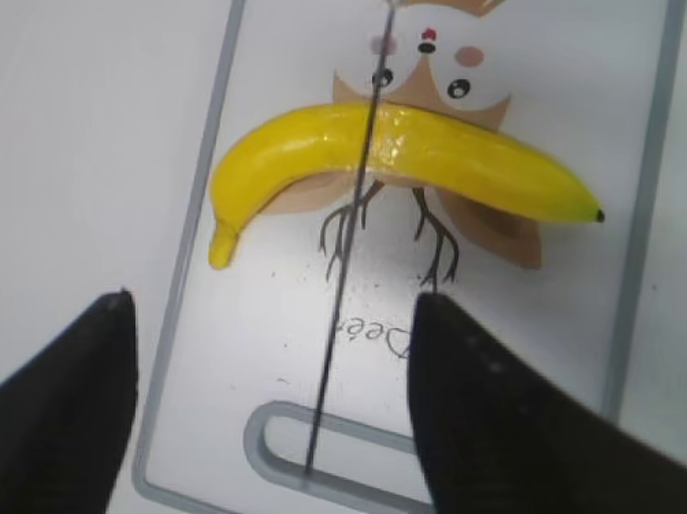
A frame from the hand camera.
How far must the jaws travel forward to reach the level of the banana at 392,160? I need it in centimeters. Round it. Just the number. 19
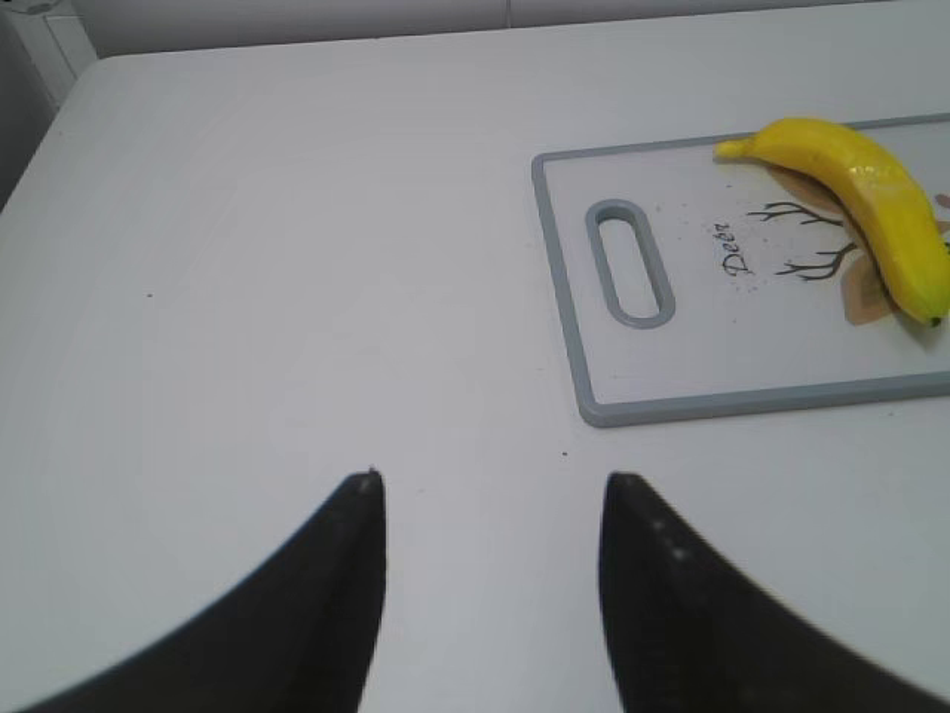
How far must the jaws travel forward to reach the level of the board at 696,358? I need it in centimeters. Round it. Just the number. 28
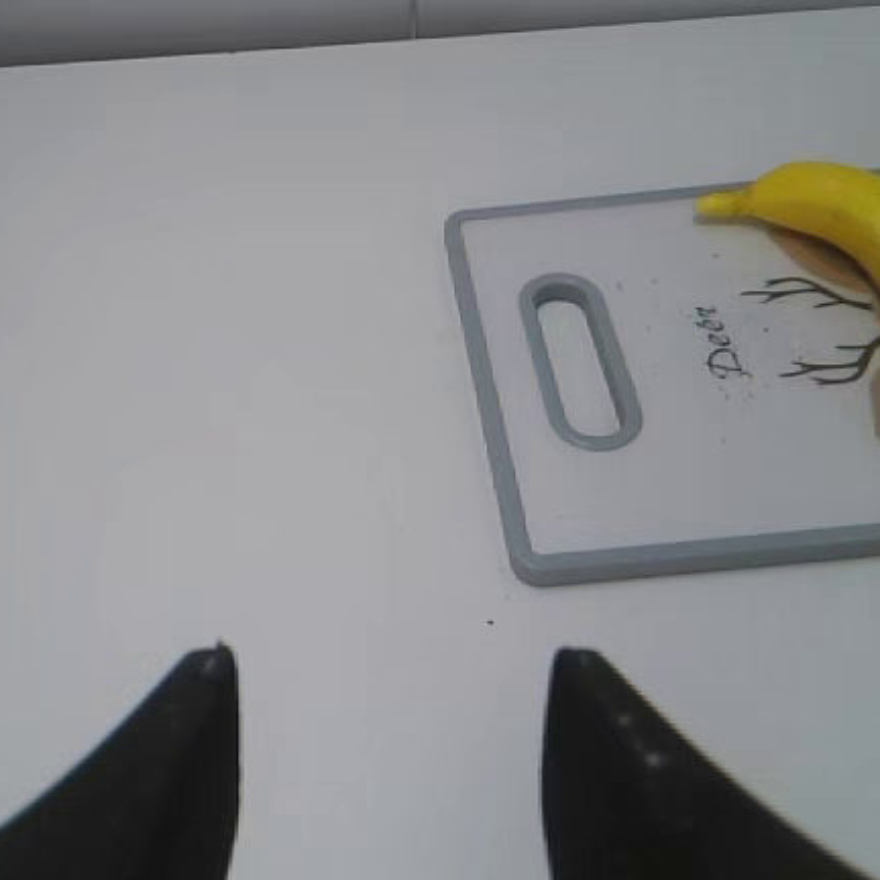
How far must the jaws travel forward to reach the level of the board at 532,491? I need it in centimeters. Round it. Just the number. 28
